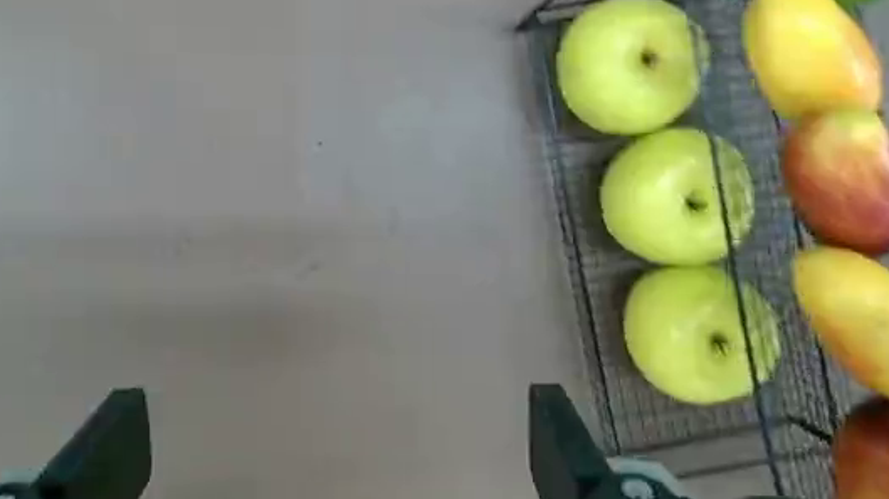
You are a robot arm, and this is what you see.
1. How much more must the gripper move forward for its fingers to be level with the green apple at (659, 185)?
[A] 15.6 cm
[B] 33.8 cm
B
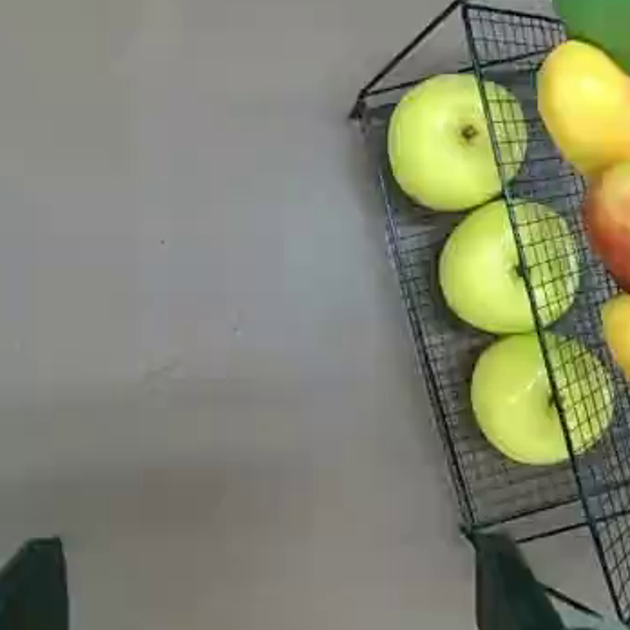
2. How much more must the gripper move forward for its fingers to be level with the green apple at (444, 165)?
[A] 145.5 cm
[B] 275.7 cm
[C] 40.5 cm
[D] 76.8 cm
C
